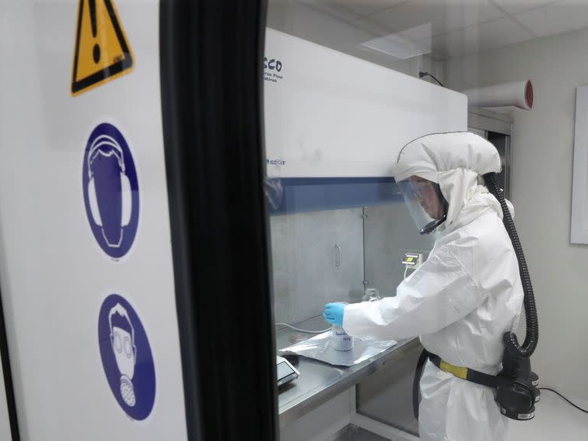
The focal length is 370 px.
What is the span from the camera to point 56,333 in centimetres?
51

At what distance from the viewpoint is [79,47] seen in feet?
1.20

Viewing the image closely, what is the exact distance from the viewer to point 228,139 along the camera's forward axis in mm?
294

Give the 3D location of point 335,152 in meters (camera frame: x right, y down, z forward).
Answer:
(0.11, -0.19, 1.02)

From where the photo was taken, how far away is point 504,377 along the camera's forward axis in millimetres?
1156

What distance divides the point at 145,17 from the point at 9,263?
462mm

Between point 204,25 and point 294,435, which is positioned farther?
point 294,435

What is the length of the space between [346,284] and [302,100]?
115 cm

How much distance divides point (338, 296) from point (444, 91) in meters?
1.03

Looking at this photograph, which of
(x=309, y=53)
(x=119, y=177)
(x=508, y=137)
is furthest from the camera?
(x=508, y=137)

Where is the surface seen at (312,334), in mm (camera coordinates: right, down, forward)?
(82, 489, 1602)

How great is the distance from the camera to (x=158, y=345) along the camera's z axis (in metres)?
0.33

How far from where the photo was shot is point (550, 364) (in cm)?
142

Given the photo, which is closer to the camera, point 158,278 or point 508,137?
point 158,278

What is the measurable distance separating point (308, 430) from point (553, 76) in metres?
1.81

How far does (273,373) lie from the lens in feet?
1.13

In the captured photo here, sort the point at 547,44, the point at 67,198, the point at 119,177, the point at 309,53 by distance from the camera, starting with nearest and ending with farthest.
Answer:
the point at 119,177 → the point at 67,198 → the point at 309,53 → the point at 547,44

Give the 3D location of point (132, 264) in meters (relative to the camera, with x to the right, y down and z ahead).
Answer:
(-0.14, 0.04, 0.34)

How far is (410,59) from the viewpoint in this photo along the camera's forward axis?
5.89 ft

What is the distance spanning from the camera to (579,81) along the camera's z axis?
110cm

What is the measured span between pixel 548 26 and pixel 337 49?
33.3 inches

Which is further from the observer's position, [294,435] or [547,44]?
[294,435]

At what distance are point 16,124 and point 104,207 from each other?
253 millimetres
